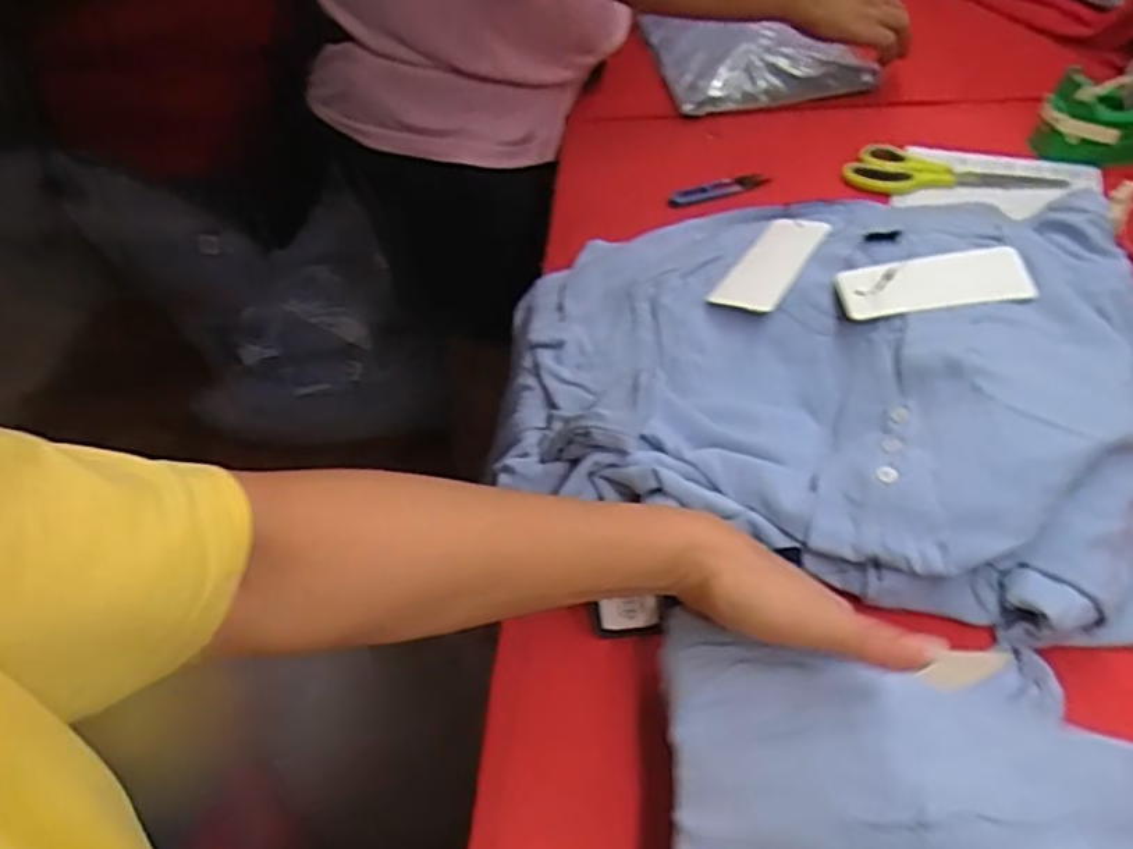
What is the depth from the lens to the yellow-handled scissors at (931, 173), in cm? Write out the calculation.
Opposite edges: (863, 149), (1065, 187)
True size across the line of sight ≈ 18.9 cm
Size in pixels = √((1065 − 863)² + (187 − 149)²) = 206 px
Focal length ≈ 800 px
Depth = focal length × true size ÷ size in pixels = 800 × 18.9 ÷ 206 = 73.4 cm
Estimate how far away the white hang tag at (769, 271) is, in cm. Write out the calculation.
Opposite edges: (706, 301), (830, 227)
True size across the line of sight ≈ 10.7 cm
Size in pixels = √((830 − 706)² + (301 − 227)²) = 144 px
Depth = focal length × true size ÷ size in pixels = 800 × 10.7 ÷ 144 = 59.4 cm
